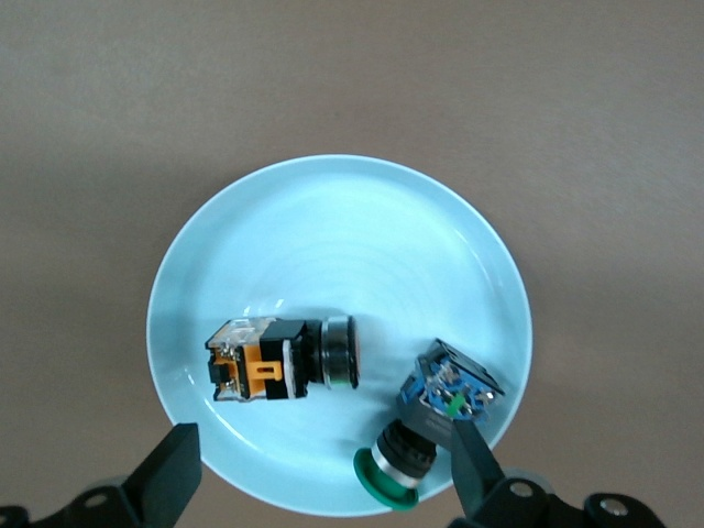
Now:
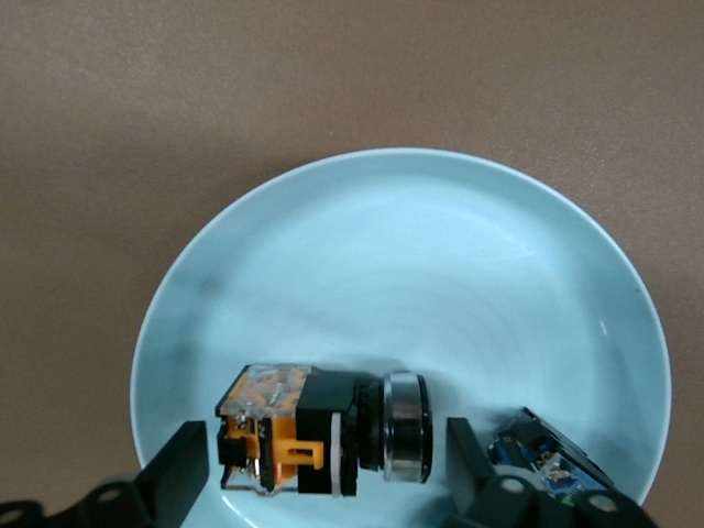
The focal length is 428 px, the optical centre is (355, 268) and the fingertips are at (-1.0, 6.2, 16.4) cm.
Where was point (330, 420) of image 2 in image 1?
[282, 345]
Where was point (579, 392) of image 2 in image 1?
[474, 323]
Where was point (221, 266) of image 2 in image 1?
[204, 248]
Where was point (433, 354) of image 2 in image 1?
[365, 303]
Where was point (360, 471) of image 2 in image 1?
[309, 383]
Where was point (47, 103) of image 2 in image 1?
[73, 142]
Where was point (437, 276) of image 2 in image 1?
[361, 245]
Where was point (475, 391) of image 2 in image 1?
[398, 328]
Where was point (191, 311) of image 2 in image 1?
[185, 283]
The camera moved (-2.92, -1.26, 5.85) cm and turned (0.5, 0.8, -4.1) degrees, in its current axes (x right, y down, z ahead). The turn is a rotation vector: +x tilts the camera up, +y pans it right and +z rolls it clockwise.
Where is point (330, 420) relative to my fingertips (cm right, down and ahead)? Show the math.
In image 1: (282, 345)
Lens distortion: small
Without the rotation = (282, 345) rotated by (-0.5, -0.8, 4.1) degrees = (270, 343)
Parallax in y = 343 - 420 = -77 px
Pixels from centre = 343 - 268 = 75 px
Depth = (focal length × move down - pixels from centre × move ahead) / parallax = (428 × (-1.26) - 75 × 5.85) / (-77) = (-539.28 - 438.75) / (-77) = -978.03 / (-77) = 12.7 cm
Right of the camera = (x - centre x) × depth / focal length = (330 - 355) × 12.7 / 428 = -0.7 cm
Down from the camera = (y - centre y) × depth / focal length = (420 - 268) × 12.7 / 428 = 4.5 cm
From the fingertips = (right, down, depth) - fingertips = (-0.7, 4.5, 12.7) - (-1.0, 6.2, 16.4) = (0.3, -1.7, -3.7) cm
Is that point where the fingertips would close? no
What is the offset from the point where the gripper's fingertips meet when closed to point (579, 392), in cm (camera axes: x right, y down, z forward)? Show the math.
In image 1: (474, 323)
Lens distortion: small
Without the rotation = (474, 323) rotated by (-0.5, -0.8, 4.1) degrees = (463, 335)
Parallax in x = 463 - 579 = -116 px
Pixels from centre = 463 - 355 = 108 px
Depth = (focal length × move right - pixels from centre × move ahead) / parallax = (428 × (-2.92) - 108 × 5.85) / (-116) = (-1249.76 - 631.8) / (-116) = -1881.56 / (-116) = 16.2 cm
Right of the camera = (x - centre x) × depth / focal length = (579 - 355) × 16.2 / 428 = 8.5 cm
Down from the camera = (y - centre y) × depth / focal length = (392 - 268) × 16.2 / 428 = 4.7 cm
From the fingertips = (right, down, depth) - fingertips = (8.5, 4.7, 16.2) - (-1.0, 6.2, 16.4) = (9.5, -1.5, -0.2) cm
Is that point where the fingertips would close? no
